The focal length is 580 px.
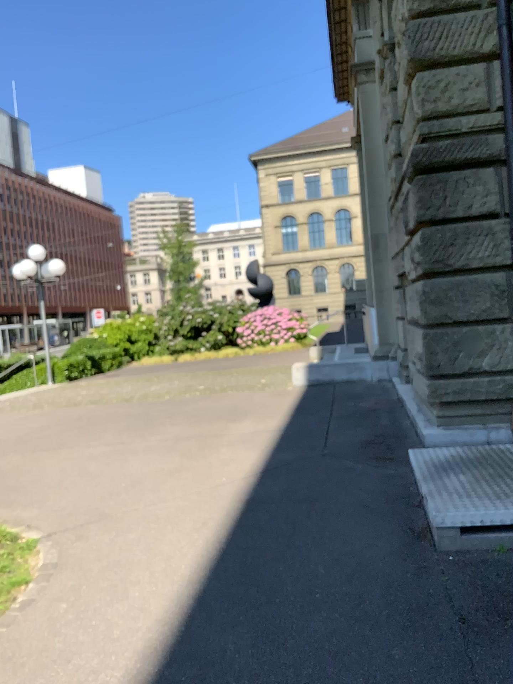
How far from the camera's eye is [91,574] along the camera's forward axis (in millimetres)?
3555

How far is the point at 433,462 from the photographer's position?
427 cm

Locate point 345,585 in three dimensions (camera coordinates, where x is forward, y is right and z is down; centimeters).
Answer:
(314, 49, 136)

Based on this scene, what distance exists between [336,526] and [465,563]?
91cm

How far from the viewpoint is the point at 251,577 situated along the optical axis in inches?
132

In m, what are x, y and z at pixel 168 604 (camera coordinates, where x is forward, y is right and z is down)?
(3.13, -0.47, 1.47)

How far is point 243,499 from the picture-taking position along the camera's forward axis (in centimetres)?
461

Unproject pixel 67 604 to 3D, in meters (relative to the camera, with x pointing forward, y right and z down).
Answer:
(3.23, -1.06, 1.51)

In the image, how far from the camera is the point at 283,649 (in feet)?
8.65

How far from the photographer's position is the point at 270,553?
142 inches

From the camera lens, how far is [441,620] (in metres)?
2.73

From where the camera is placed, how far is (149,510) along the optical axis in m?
4.52

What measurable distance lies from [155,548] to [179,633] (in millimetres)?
1059

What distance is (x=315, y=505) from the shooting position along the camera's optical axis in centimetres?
434
